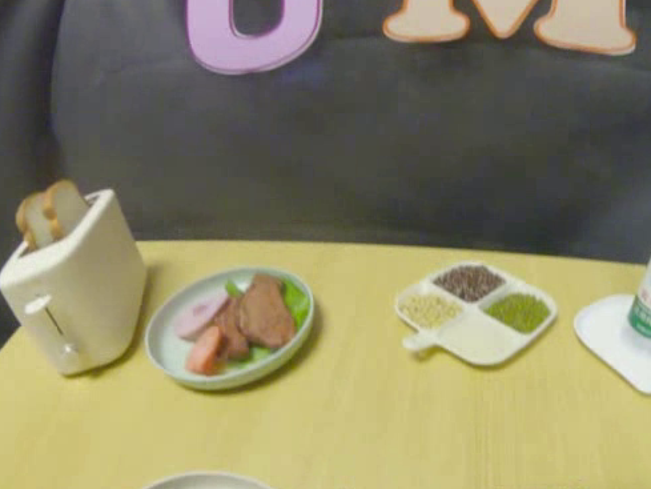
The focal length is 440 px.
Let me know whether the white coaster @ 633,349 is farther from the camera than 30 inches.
No

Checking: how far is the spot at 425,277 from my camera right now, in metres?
0.556 metres

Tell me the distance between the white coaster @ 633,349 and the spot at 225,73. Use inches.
28.1 inches

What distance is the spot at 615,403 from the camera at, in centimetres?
31.4 centimetres

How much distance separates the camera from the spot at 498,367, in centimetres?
39.2 centimetres

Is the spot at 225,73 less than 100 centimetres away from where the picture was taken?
Yes

